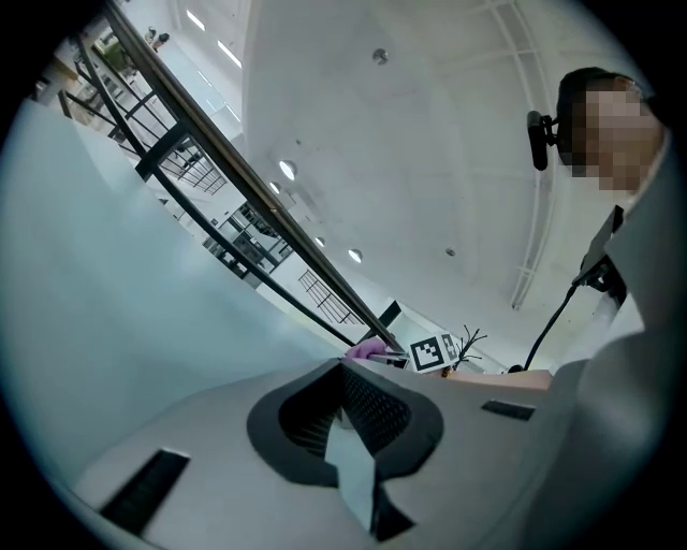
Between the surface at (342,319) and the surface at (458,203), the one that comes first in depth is the surface at (458,203).
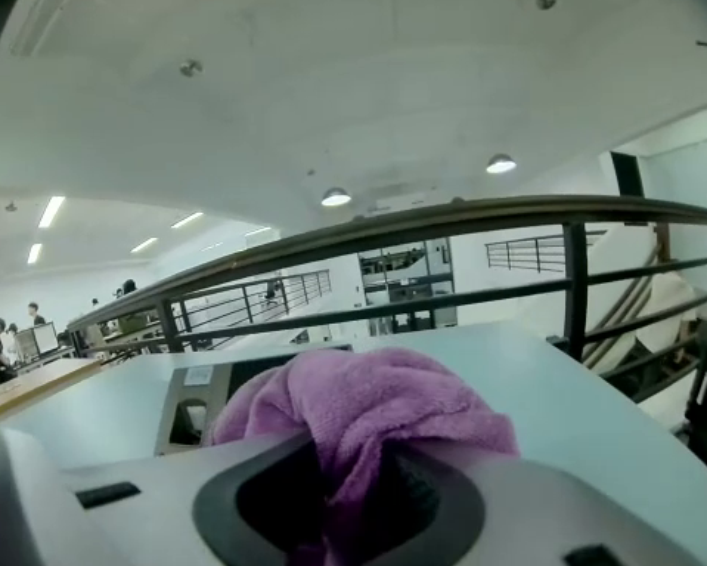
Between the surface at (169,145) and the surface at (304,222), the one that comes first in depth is the surface at (169,145).
